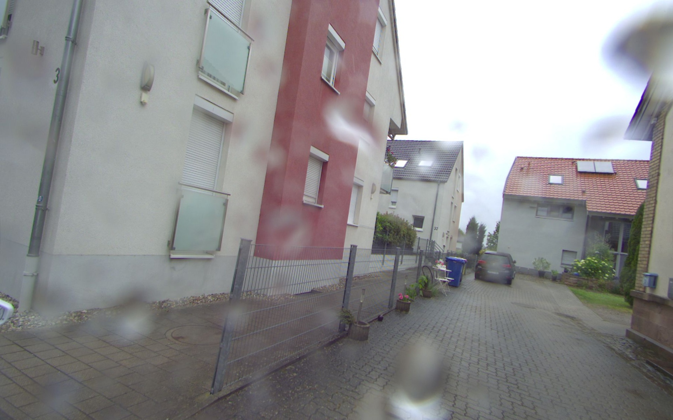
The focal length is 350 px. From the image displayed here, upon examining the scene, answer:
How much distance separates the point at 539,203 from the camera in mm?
26505

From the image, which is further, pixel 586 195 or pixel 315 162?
pixel 586 195

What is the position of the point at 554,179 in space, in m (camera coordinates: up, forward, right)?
(3.20, 28.61, 17.92)

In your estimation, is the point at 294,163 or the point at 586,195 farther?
the point at 586,195

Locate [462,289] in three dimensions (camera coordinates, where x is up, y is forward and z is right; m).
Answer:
(-2.52, 12.88, 4.63)

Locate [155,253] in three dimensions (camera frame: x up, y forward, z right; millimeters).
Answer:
(-509, 5272, -2788)

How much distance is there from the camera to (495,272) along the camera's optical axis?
17.0 metres

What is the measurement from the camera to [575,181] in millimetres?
26712

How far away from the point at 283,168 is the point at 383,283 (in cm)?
307

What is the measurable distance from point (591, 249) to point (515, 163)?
11429 millimetres

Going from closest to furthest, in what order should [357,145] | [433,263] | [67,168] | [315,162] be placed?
[67,168] < [315,162] < [357,145] < [433,263]

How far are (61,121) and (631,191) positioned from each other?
31298mm

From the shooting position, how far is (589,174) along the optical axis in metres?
27.3

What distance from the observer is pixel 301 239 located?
795cm

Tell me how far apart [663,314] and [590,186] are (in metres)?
22.6

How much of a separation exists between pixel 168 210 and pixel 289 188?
255 centimetres

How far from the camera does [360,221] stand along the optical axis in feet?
39.9

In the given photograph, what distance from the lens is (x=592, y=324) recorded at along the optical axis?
10240 millimetres

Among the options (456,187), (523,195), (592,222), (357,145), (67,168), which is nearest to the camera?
(67,168)

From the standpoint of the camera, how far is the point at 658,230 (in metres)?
8.03

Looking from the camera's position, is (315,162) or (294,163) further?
(315,162)

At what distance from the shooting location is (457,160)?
1118 inches

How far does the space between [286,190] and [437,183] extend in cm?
1986
